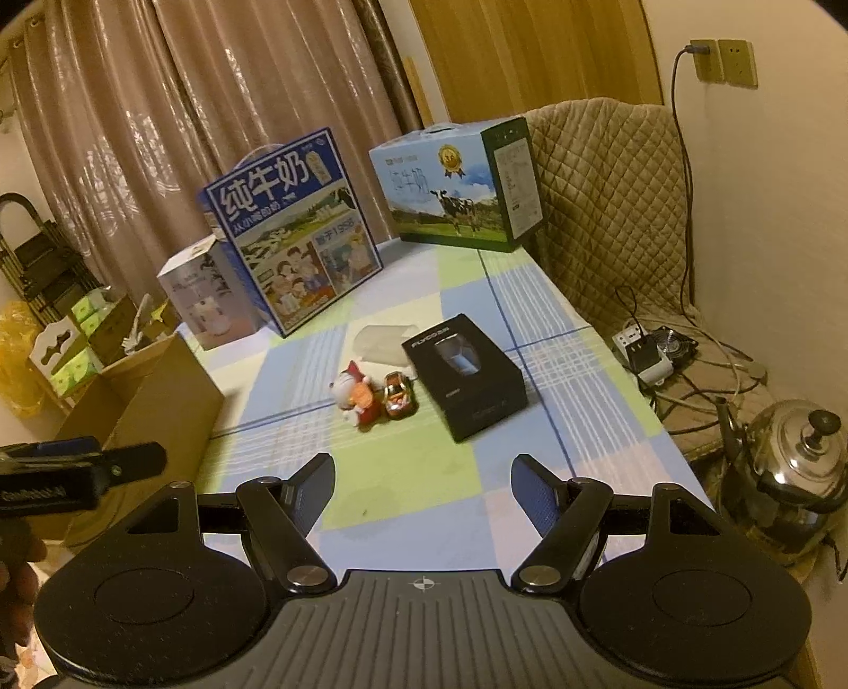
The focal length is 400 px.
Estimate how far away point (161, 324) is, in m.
1.124
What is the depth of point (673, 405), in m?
0.650
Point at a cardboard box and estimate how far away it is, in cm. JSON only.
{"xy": [460, 185], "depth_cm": 57.9}
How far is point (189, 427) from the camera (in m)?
0.442
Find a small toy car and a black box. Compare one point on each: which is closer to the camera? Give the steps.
Small toy car: at (398, 400), depth ~ 40.9 cm
Black box: at (472, 381), depth ~ 35.0 cm
Depths: 35.0 < 40.9
Answer: black box
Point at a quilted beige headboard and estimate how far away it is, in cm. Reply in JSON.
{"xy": [608, 159], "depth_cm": 66.8}
